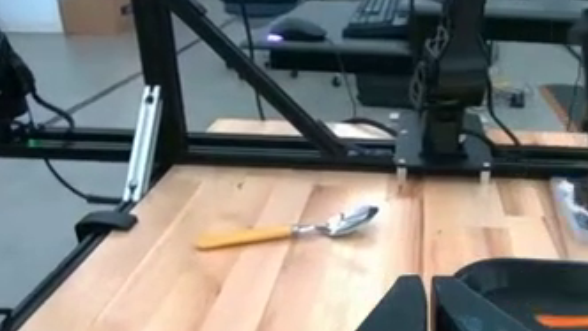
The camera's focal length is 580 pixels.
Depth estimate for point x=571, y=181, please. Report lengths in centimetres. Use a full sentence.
Point x=571, y=181 is at a depth of 68.9 cm.
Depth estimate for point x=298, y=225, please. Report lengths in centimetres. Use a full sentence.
Point x=298, y=225 is at a depth of 62.5 cm.
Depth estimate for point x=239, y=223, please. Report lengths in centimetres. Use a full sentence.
Point x=239, y=223 is at a depth of 64.1 cm.
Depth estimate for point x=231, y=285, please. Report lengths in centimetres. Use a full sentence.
Point x=231, y=285 is at a depth of 54.0 cm.
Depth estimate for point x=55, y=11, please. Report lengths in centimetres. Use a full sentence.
Point x=55, y=11 is at a depth of 528.0 cm.
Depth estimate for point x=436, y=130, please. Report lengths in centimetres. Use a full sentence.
Point x=436, y=130 is at a depth of 73.3 cm.
